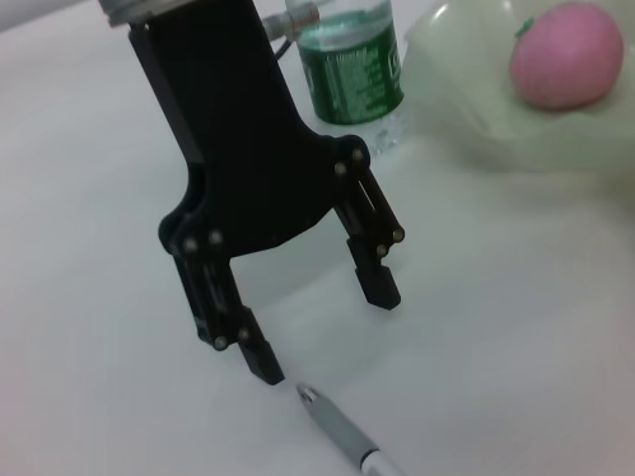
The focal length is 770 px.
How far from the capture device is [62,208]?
0.527 m

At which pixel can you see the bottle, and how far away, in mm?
(341, 31), 434 mm

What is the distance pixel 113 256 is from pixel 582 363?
0.279 meters

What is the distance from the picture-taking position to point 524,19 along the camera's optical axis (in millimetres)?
525

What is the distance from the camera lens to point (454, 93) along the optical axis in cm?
48.7

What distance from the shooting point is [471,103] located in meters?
0.498

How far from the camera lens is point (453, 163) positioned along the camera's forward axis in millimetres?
470

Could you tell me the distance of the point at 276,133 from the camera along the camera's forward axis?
28.5 cm

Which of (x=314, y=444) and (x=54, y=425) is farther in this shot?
(x=54, y=425)

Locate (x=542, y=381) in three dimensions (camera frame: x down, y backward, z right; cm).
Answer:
(6.3, -34.0, 9.9)

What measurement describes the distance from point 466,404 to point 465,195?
0.145 meters

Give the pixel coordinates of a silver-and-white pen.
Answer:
(377,467)

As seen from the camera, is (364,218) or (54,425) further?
(54,425)

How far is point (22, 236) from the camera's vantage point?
512 mm

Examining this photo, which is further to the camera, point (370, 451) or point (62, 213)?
point (62, 213)

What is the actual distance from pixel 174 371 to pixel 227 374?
0.029 metres

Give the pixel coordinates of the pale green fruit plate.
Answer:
[480, 121]

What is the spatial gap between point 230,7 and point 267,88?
3.1 centimetres

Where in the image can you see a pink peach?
[565,52]

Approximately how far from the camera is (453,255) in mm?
411

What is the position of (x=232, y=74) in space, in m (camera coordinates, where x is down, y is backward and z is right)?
(-0.057, -0.270, -0.030)
